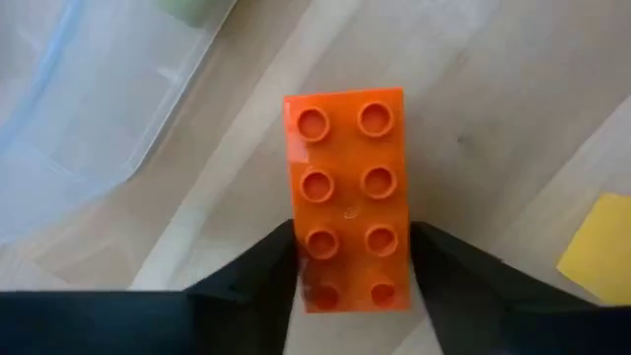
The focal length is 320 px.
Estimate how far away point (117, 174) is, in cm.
10.9
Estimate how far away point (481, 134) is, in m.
0.100
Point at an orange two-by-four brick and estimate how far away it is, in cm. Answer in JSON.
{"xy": [342, 124], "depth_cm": 8.1}
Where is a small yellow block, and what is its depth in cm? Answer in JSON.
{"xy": [595, 264], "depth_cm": 9.7}
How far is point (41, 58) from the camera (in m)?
0.102
